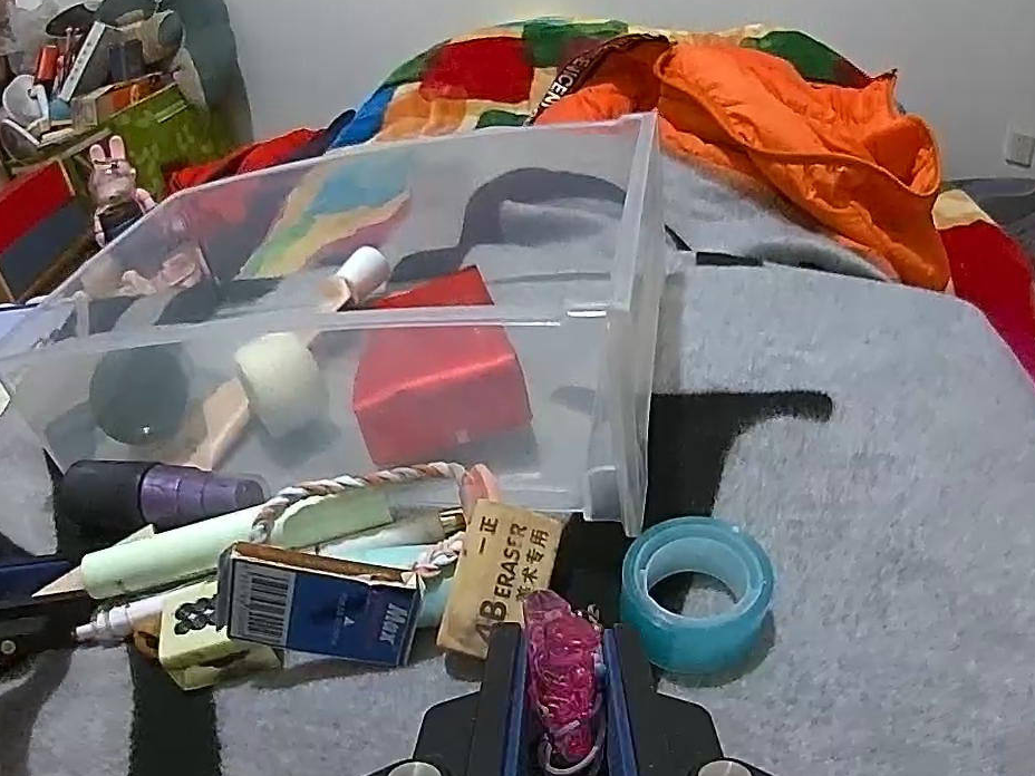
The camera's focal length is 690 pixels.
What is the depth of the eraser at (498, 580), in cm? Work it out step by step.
Real span ≈ 4.0 cm
Endpoints: (477, 660), (519, 508)
Span in the image = √((519 - 477)² + (660 - 508)²) = 158 px
Distance from the camera = focal length · real span / span in the image = 690 · 4.0 / 158 = 17.5 cm
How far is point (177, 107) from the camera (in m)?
1.465
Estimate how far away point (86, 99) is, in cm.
129.1
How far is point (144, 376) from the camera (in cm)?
19.4
